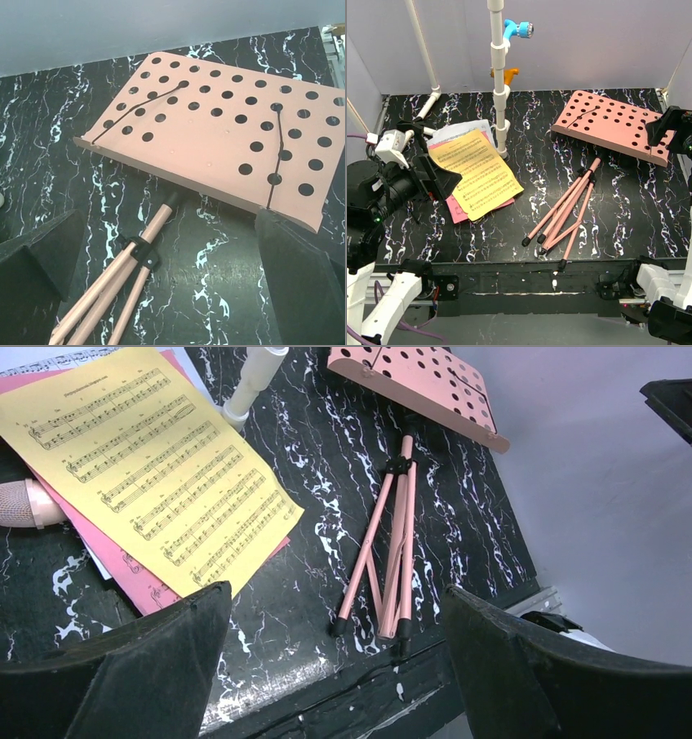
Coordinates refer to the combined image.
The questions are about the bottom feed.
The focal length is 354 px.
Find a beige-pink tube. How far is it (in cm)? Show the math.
Location: (25, 502)
Edge pixels: (33, 479), (33, 527)
Apparent size = 527 - 479 = 48 px
Actual size ~ 4.6 cm
Depth = focal length * actual size / apparent size = 354 * 4.6 / 48 = 33.9 cm
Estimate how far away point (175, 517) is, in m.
0.405
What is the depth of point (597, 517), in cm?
72.4
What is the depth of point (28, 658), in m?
0.335
